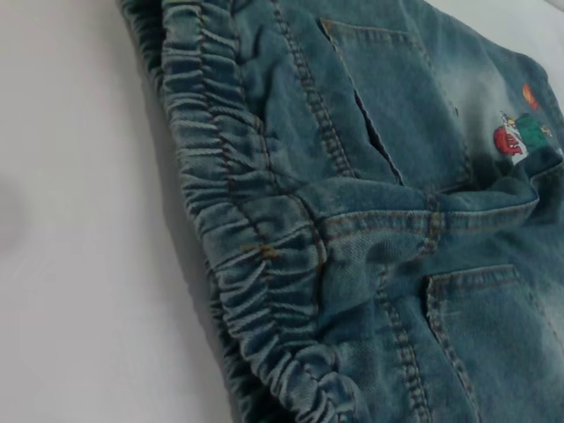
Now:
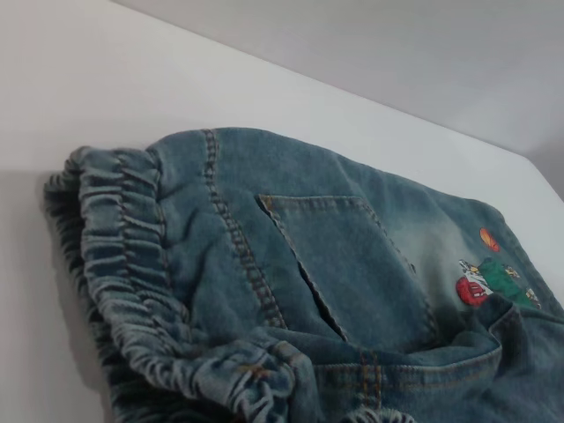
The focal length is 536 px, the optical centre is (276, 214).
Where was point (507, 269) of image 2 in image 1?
[541, 127]
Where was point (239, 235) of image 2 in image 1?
[300, 58]
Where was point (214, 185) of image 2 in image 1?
[278, 3]
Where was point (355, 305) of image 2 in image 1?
[401, 139]
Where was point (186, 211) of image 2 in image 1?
[254, 27]
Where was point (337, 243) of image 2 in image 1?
[388, 79]
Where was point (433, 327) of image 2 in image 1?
[468, 168]
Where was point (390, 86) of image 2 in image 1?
out of view
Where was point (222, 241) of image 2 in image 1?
[285, 61]
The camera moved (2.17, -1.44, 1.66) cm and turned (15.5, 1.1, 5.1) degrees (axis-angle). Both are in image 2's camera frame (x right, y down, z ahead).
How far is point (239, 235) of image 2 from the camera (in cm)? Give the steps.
Match in image 1: (300, 58)
Lens distortion: small
Corrected for the turn = (300, 58) rotated by (-15.5, -1.1, -5.1) degrees = (282, 206)
Disparity in x = 282 - 239 = 43 px
Pixels from centre = 282 - 276 = 6 px
Depth = (focal length · move right - pixels from centre · move ahead) / disparity = (536 · 2.17 - 6 · 1.66) / 43 = (1163.12 - 9.96) / 43 = 1153.16 / 43 = 26.8 cm
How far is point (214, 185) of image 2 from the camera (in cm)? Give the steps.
Match in image 1: (278, 3)
Lens distortion: small
Corrected for the turn = (278, 3) rotated by (-15.5, -1.1, -5.1) degrees = (257, 159)
Disparity in x = 257 - 214 = 43 px
Pixels from centre = 257 - 276 = -19 px
Depth = (focal length · move right - pixels from centre · move ahead) / disparity = (536 · 2.17 - (-19) · 1.66) / 43 = (1163.12 - (-31.54)) / 43 = 1194.66 / 43 = 27.8 cm
